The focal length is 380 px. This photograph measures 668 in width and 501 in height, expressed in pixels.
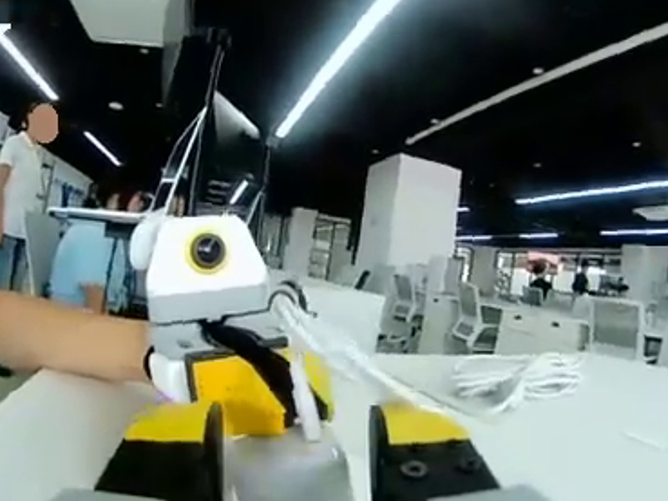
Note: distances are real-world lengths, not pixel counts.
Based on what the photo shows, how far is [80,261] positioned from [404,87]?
3417mm

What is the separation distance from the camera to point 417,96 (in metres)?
3.79

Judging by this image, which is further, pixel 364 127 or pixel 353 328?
pixel 364 127

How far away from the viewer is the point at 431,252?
4.98 m

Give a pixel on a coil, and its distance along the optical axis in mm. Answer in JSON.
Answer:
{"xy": [516, 382], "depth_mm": 409}

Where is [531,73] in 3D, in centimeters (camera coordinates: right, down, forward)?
(181.2, -156.1, 283.6)

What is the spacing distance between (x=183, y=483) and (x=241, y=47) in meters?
3.87

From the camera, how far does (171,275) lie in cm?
21.1

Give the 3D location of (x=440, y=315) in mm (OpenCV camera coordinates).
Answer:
(1094, 662, 3755)

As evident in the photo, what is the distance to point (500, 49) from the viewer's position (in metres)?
2.70

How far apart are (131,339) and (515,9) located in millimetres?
3045

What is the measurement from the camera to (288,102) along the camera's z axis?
434.0 centimetres

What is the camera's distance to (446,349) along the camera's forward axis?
3.57 meters

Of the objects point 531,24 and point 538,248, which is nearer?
point 531,24

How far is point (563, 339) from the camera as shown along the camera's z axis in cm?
222.8

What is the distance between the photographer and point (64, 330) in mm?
293

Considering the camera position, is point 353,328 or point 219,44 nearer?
point 219,44

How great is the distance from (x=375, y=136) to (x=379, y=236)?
4.416ft
